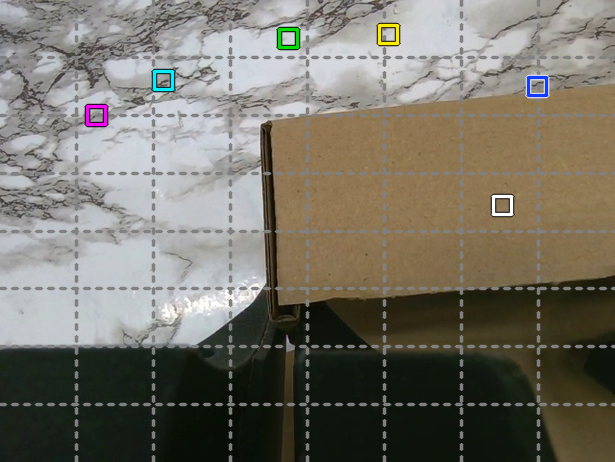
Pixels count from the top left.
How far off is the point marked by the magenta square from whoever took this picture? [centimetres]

21.0cm

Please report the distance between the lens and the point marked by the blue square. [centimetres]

18.9cm

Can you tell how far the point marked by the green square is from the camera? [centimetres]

20.8cm

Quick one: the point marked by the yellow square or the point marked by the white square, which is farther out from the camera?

the point marked by the yellow square

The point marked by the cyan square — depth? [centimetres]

21.1cm

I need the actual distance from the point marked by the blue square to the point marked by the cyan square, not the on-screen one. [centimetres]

20.0cm

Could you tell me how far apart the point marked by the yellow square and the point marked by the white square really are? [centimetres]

15.6cm

